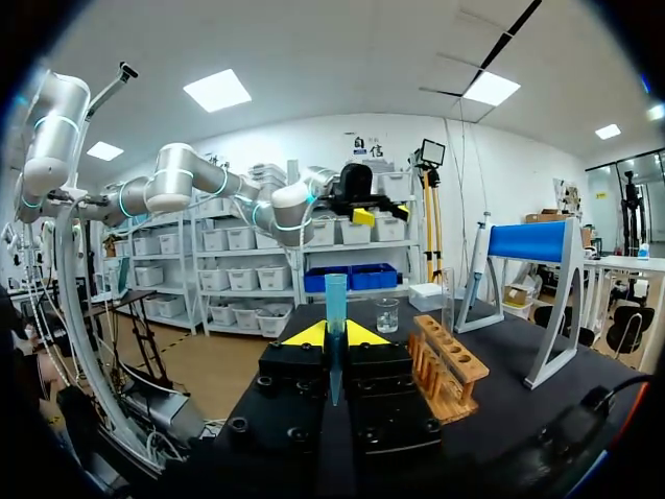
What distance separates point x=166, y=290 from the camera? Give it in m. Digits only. 2.13
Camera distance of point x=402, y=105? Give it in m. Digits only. 2.27
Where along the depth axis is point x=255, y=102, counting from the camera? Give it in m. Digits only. 2.05
